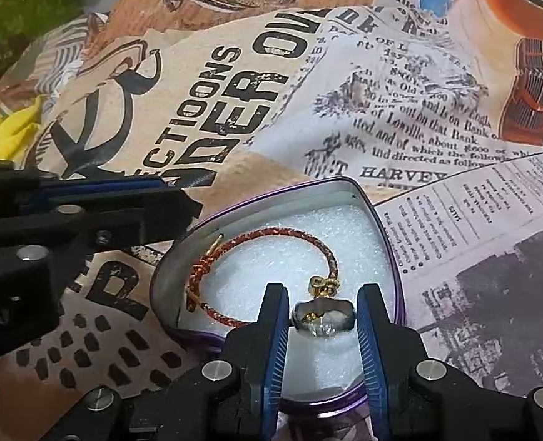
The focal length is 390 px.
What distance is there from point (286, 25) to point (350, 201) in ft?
0.62

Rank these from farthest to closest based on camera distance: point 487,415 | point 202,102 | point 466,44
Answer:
1. point 466,44
2. point 202,102
3. point 487,415

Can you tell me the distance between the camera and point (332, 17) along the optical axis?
0.28 m

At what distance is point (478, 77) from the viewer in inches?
9.64

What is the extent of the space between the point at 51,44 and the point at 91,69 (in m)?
0.62

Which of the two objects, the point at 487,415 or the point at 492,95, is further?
the point at 492,95

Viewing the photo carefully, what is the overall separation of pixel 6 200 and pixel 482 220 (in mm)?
201

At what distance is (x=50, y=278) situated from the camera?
7.2 cm

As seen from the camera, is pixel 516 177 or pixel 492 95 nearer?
pixel 516 177

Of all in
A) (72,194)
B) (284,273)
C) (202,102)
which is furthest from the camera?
(202,102)

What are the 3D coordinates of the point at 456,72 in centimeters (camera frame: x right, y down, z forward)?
(13.7, -11.1, 25.0)

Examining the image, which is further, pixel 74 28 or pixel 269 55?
pixel 74 28

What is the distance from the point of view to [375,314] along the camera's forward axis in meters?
0.10

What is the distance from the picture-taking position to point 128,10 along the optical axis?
48.2 cm

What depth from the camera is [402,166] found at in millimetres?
207

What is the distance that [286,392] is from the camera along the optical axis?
0.12 metres

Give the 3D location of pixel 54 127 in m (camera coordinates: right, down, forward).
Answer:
(-0.168, -0.068, 0.258)

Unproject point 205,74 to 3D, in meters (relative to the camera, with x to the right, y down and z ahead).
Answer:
(-0.051, -0.108, 0.271)

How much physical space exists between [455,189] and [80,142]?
0.24 m

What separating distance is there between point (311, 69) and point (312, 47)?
0.088 feet

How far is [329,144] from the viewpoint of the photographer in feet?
0.70

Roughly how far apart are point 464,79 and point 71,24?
1.04 metres

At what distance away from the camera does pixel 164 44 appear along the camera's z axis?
0.40 meters
